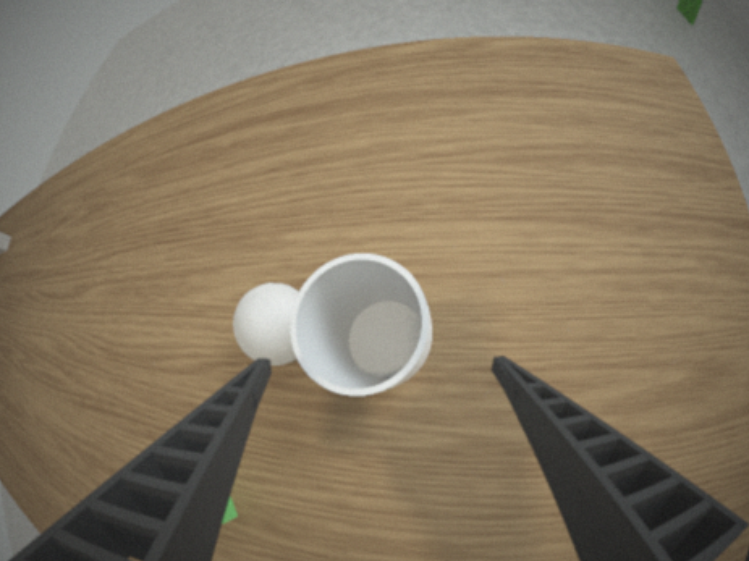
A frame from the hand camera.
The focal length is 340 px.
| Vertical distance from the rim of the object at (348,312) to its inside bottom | 0.074 m |
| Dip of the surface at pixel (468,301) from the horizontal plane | 0 deg |
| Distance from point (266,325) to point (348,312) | 0.055 m |
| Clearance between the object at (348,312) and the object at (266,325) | 0.014 m |
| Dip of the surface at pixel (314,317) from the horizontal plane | 88 deg |
